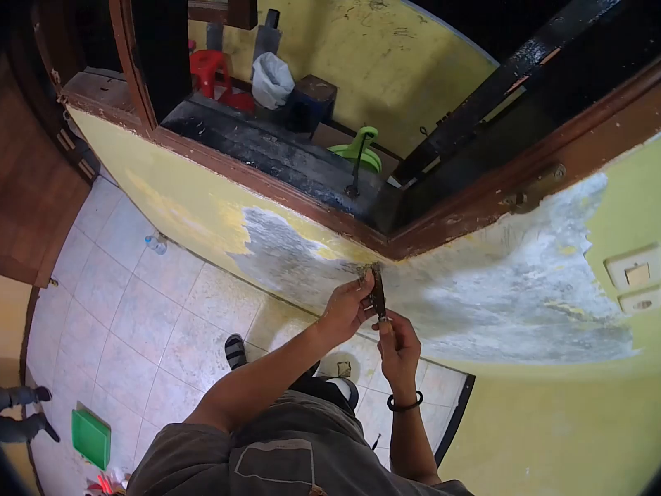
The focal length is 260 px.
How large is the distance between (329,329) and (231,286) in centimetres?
106.8

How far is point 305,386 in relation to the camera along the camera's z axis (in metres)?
1.339

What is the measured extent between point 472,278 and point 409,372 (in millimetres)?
180

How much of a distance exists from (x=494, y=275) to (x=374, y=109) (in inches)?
63.05

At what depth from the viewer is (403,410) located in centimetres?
36.3

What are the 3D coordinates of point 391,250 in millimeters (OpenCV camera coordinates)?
(87, 4, 358)

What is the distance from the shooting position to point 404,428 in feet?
1.163

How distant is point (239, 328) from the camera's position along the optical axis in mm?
1251

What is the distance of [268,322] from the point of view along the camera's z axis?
1.326 m

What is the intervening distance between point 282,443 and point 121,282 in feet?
4.656

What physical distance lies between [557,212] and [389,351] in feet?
1.051

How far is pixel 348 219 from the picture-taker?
342 mm

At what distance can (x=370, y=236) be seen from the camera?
1.150 ft

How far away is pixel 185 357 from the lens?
1.126 m

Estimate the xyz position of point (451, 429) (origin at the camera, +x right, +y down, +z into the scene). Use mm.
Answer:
(852, 1300, 1321)

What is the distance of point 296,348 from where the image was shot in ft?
1.233

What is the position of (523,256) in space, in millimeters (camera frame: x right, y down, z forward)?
(213, 9, 221)

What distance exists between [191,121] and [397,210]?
33.6 centimetres
